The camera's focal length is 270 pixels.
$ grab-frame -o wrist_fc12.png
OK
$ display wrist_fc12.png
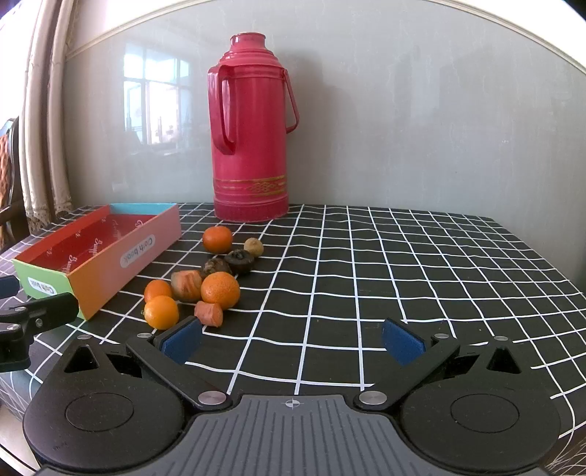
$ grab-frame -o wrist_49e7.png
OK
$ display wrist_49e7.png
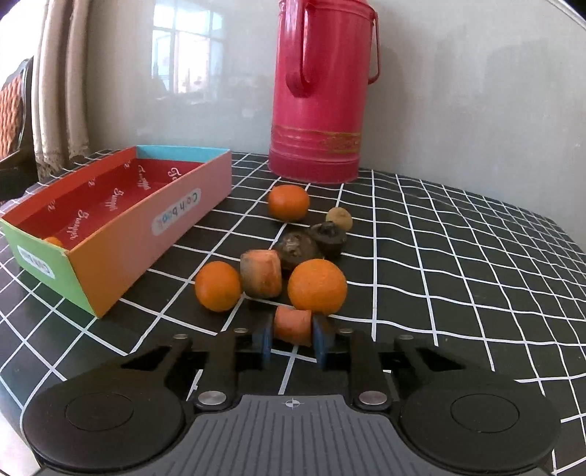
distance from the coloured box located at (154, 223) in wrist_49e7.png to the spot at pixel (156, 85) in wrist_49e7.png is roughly 0.518 metres
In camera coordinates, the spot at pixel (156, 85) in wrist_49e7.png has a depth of 0.502 metres.
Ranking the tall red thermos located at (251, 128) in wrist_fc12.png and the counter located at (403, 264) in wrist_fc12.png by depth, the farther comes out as the tall red thermos.
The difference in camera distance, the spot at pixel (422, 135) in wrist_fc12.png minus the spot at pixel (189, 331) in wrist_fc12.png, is 0.404 metres.
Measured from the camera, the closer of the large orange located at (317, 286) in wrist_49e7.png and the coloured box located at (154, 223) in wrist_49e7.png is the large orange.
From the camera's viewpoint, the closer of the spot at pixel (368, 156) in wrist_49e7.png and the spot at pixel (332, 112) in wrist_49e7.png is the spot at pixel (332, 112) in wrist_49e7.png.
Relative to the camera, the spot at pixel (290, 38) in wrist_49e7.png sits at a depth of 0.259 metres.
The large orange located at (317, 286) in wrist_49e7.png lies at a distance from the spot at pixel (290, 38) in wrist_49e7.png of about 0.298 metres.
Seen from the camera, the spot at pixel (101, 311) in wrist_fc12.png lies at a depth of 0.248 metres.
